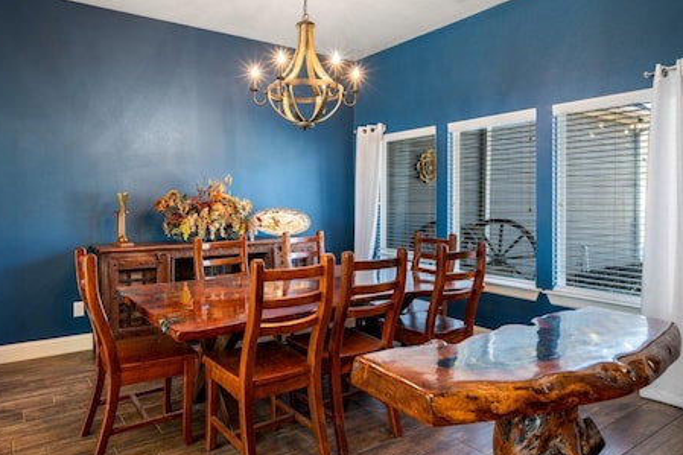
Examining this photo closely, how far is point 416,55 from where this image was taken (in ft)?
15.8

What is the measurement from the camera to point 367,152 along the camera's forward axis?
527 centimetres

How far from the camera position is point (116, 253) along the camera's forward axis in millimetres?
3446

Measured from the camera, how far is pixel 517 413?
1.34 m

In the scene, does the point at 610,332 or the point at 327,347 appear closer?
the point at 610,332

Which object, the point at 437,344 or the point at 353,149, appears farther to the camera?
the point at 353,149

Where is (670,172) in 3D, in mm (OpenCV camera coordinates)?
(2037, -349, 3151)

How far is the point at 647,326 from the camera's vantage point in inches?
77.7

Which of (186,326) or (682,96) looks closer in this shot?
(186,326)

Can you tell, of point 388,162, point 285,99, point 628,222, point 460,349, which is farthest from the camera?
point 388,162

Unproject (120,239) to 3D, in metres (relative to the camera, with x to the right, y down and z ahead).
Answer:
(-1.83, 0.10, 3.72)

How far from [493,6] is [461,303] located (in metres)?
2.63

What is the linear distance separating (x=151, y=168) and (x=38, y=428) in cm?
234

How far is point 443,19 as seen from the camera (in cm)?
437

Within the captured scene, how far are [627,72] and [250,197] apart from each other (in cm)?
329

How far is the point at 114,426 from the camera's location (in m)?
2.38

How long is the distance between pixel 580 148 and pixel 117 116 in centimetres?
379

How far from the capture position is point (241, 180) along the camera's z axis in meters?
4.69

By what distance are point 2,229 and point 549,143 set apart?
435cm

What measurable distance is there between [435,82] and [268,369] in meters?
3.46

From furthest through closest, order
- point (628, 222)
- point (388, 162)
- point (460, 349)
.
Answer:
point (388, 162), point (628, 222), point (460, 349)

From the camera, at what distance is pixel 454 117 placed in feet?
14.9

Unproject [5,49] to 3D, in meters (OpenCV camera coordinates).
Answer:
(-2.65, -1.40, 3.40)
